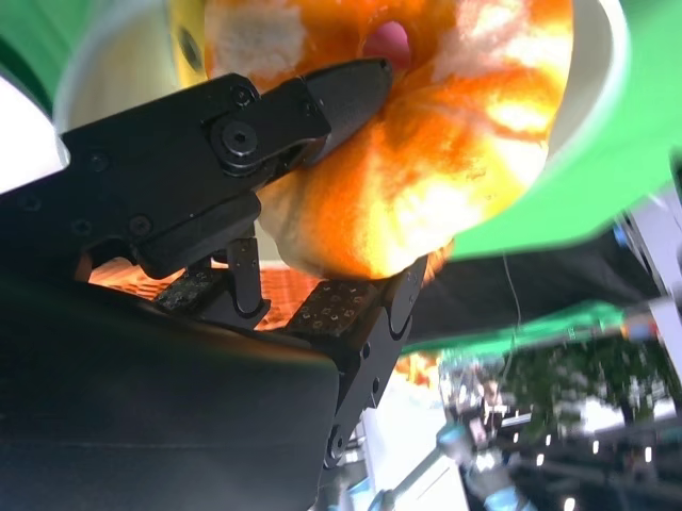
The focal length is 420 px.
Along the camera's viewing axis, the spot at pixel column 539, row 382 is 355.1 centimetres out.
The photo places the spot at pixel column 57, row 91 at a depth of 21.0 centimetres.
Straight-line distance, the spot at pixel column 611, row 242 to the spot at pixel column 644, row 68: 77.0 centimetres.
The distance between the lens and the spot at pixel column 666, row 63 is 27.3 centimetres.
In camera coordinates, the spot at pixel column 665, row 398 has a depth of 347.3 centimetres.
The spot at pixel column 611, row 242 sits 92.7 centimetres from the camera.
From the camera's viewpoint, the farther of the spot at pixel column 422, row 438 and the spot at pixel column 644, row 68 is the spot at pixel column 422, row 438.
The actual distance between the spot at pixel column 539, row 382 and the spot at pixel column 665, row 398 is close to 104.6 centimetres.
